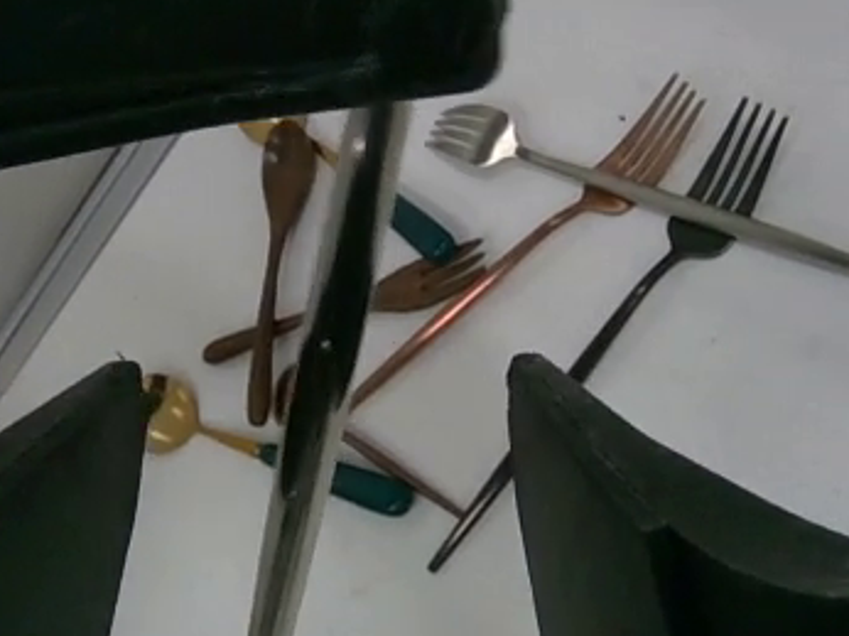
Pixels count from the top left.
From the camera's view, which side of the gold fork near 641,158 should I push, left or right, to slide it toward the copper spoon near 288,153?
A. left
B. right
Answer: B
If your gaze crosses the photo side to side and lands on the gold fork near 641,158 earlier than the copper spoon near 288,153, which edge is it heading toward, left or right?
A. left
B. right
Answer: A
